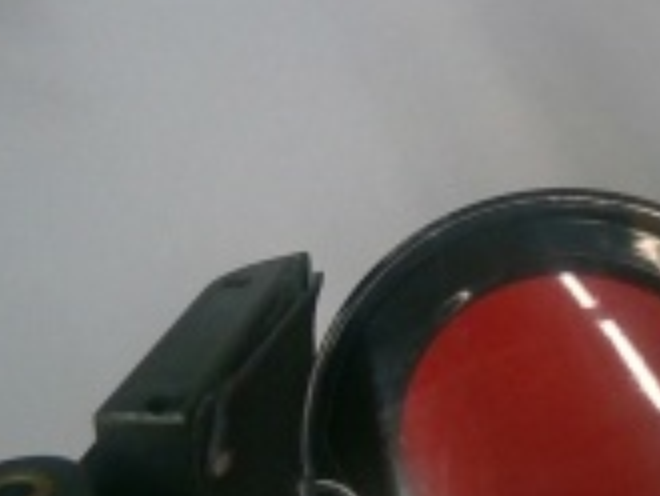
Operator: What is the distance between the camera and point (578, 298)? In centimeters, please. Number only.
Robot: 8.6
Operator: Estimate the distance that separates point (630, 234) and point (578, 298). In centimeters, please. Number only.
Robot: 0.9
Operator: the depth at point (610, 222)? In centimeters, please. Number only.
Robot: 8.9
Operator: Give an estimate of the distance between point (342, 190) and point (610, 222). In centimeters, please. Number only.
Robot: 15.8
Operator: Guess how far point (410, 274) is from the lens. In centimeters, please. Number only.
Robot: 9.2
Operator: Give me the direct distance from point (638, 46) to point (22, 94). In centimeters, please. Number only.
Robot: 18.2
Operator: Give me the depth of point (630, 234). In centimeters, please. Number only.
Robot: 8.8
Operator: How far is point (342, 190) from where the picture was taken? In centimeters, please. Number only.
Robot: 24.5
